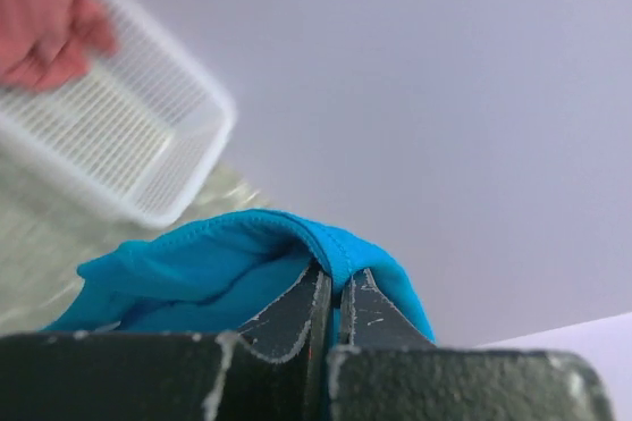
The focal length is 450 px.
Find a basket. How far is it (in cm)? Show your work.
Position in the image: (129, 137)
Endpoints: (49, 181), (159, 25)
Size in pixels = √((159 − 49)² + (181 − 25)²) = 191 px
Actual size ≈ 25.5 cm
Depth = focal length × actual size ÷ size in pixels = 450 × 25.5 ÷ 191 = 60.1 cm
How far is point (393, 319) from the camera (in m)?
0.087
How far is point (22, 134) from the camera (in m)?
0.440
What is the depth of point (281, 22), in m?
0.589
